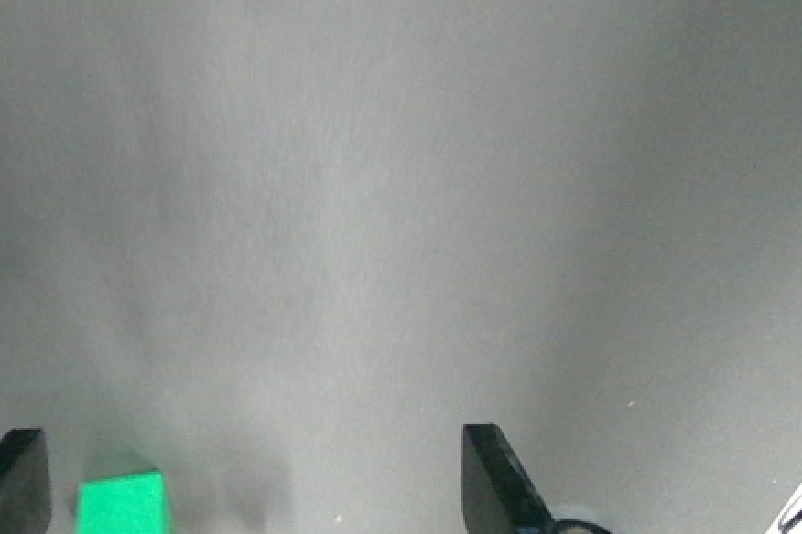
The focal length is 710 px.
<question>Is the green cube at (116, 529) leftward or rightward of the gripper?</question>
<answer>left</answer>
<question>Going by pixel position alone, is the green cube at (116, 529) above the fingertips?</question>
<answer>no</answer>
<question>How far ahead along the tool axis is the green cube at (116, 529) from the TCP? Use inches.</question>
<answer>4.5 inches</answer>
